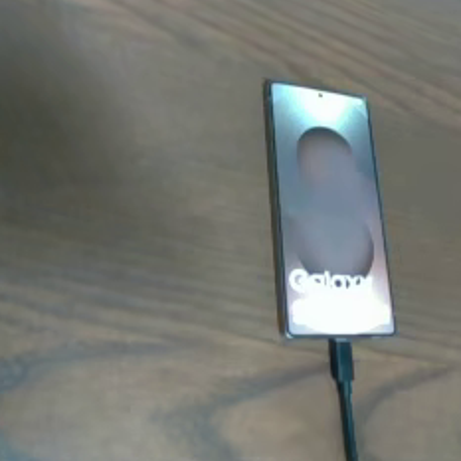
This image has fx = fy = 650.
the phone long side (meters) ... 0.159
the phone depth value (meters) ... 0.412
